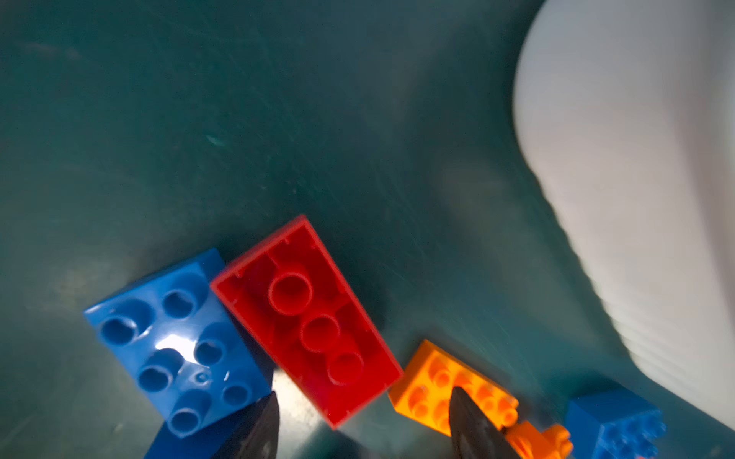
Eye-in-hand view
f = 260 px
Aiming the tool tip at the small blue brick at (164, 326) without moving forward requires 59 millimeters left and 34 millimeters up.
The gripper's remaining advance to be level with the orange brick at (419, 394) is 15 millimeters.
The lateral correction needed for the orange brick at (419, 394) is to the right.
